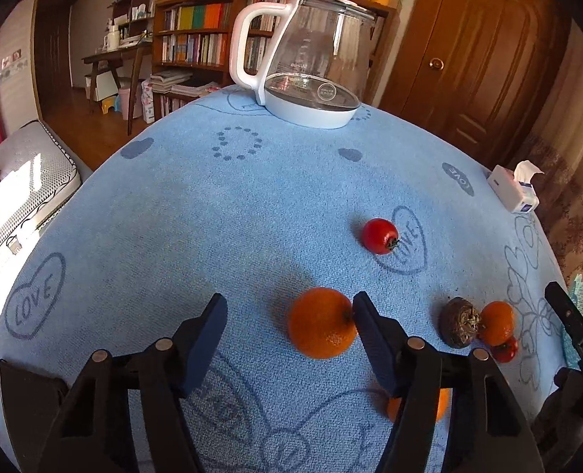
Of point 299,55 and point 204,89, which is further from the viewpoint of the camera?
point 204,89

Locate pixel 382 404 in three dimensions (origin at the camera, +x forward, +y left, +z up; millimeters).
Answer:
(113, -57, -104)

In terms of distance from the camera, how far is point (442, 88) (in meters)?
0.86

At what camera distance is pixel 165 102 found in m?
1.48

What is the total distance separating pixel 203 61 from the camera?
117.2 cm

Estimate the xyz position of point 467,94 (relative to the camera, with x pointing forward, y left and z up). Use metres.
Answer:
(0.804, -0.904, 0.729)

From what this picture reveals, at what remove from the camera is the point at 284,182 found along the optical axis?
8.29 inches

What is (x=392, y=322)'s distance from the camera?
0.282ft

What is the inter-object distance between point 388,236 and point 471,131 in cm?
128.4

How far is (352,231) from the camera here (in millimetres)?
195

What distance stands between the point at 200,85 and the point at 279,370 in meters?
1.80

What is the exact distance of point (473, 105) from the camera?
82.0cm

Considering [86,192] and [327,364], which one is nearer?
[327,364]

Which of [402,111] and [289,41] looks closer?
[289,41]

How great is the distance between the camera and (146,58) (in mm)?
1286

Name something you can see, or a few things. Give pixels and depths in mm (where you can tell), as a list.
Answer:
- orange (321, 323): 110 mm
- red tomato (380, 235): 174 mm
- small tomato (504, 348)
- brown fruit (458, 325): 136 mm
- glass kettle (312, 57)

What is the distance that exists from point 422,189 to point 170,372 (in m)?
0.30

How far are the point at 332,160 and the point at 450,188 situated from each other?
0.19 m
